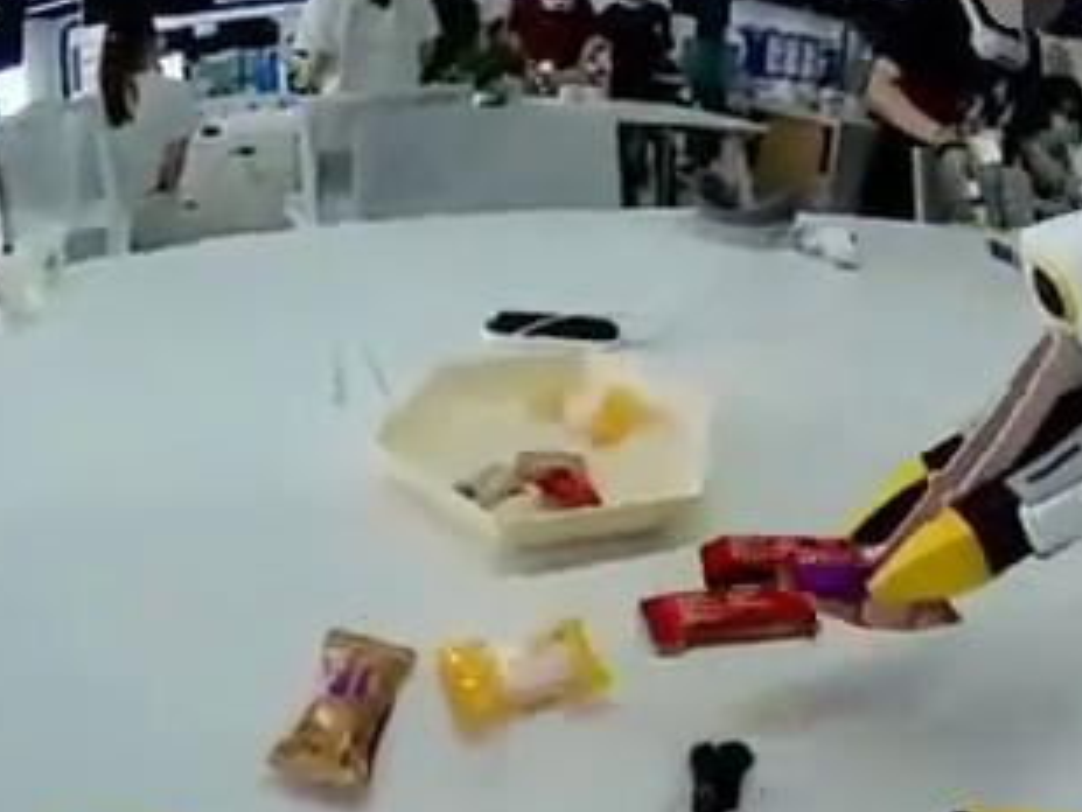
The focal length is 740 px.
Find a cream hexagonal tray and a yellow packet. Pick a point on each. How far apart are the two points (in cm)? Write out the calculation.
Cream hexagonal tray: at (470, 418), depth ≈ 51.5 cm
Yellow packet: at (491, 680), depth ≈ 31.1 cm
Difference in the image plane ≈ 13.4 cm
Depth difference = 51.5 - 31.1 = 20.4 cm
Total distance = √(difference in the image plane² + depth difference²) = √(13.4² + 20.4²) = 24.4 cm
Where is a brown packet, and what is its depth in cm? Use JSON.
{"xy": [330, 750], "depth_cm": 27.0}
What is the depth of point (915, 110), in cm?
134.1
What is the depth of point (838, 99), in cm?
493.8
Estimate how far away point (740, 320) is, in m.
0.734
